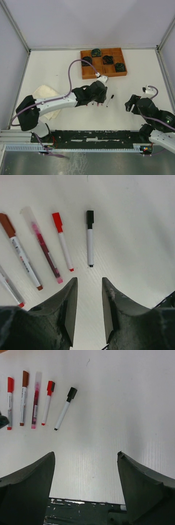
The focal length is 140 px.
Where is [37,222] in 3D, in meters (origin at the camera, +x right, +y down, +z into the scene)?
(-0.086, -0.070, 0.247)

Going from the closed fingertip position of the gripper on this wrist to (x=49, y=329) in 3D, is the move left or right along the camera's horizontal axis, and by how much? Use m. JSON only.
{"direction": "left", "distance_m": 0.016}

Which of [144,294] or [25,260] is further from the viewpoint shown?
[144,294]

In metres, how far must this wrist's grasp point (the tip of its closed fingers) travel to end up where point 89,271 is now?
0.12

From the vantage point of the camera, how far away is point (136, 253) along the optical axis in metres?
0.29

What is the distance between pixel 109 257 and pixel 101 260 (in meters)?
0.02

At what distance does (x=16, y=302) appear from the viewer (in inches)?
9.43

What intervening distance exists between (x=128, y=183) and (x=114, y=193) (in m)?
0.04

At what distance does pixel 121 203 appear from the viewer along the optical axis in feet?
0.92

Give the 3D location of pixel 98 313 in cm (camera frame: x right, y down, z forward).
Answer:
(2.2, 10.2, 28.4)

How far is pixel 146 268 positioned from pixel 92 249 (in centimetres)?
12.6

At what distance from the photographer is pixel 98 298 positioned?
281 mm

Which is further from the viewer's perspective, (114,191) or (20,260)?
(114,191)

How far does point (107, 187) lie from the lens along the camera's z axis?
272 millimetres

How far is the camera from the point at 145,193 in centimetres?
29.1

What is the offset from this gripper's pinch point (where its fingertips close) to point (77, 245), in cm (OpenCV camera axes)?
(-2.0, -5.0, 11.7)

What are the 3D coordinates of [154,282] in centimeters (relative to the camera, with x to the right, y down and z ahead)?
(14.7, 4.4, 30.9)

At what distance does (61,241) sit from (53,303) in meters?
0.18

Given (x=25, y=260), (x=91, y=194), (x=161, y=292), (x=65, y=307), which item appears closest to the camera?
(x=65, y=307)

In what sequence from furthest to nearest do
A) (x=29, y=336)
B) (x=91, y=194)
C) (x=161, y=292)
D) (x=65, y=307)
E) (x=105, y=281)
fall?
(x=161, y=292), (x=91, y=194), (x=105, y=281), (x=65, y=307), (x=29, y=336)

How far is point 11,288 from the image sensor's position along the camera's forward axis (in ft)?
0.78

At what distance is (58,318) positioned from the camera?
0.06 meters

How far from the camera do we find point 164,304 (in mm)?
317

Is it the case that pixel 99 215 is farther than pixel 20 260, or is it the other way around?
pixel 99 215

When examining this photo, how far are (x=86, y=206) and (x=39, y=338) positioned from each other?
25.2cm

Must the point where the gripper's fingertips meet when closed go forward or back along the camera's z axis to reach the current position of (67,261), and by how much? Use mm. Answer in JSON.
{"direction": "forward", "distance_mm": 110}

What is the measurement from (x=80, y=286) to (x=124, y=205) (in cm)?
18.3
